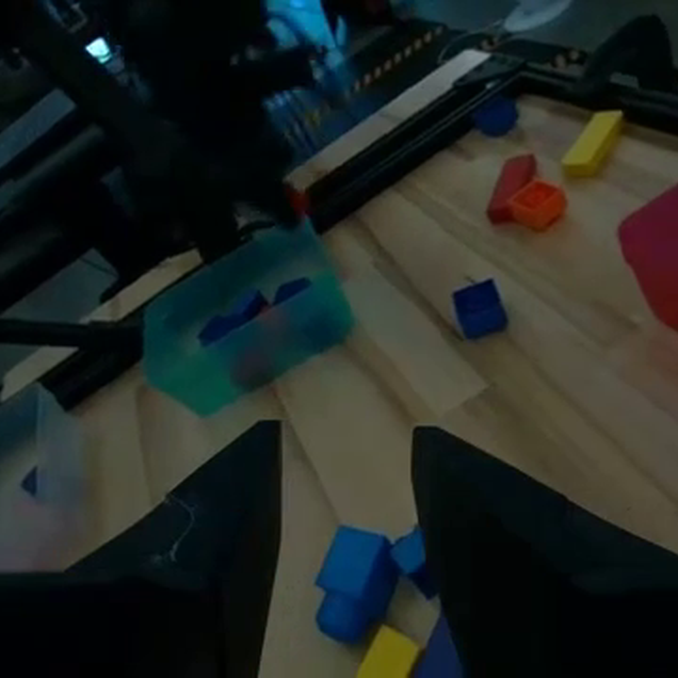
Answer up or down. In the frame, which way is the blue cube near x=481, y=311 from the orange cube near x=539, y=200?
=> down
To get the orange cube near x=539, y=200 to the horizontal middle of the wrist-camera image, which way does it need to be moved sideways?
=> left
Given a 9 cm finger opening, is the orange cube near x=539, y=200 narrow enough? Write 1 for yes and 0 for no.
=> 1
